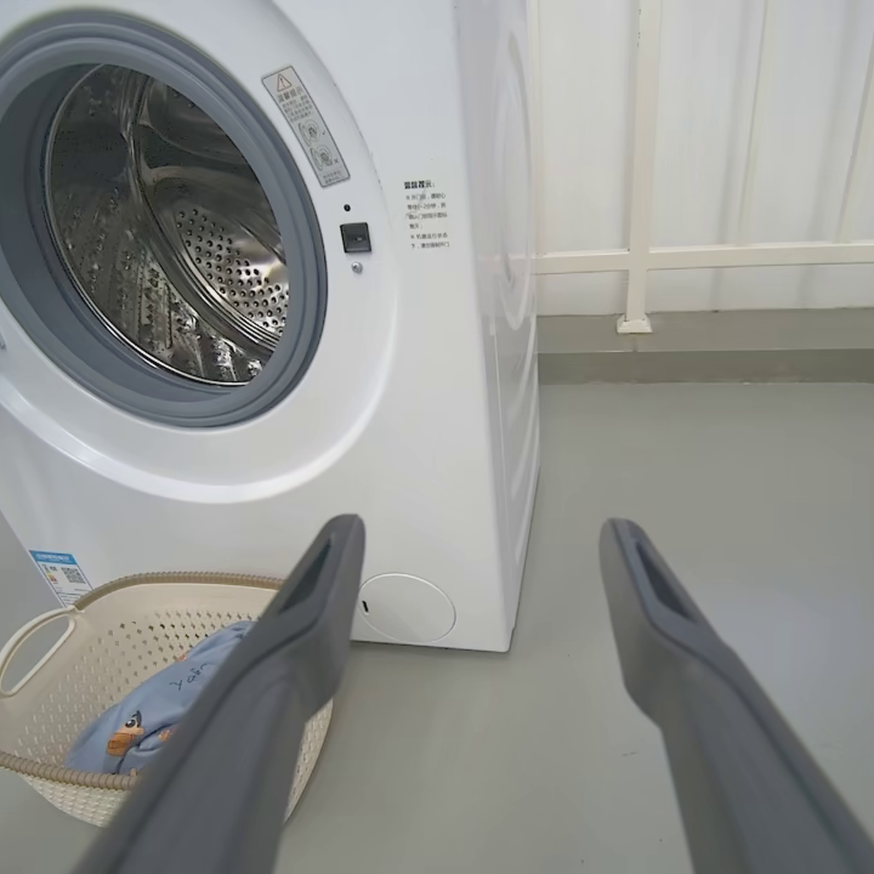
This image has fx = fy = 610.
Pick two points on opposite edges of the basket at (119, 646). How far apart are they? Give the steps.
Actual size ≈ 21.9 cm
Opposite edges: (23, 778), (174, 573)
Size in the image = √((174 − 23)² + (778 − 573)²) = 255 px
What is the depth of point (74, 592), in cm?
72.6
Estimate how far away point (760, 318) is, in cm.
127.0
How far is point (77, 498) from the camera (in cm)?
63.5
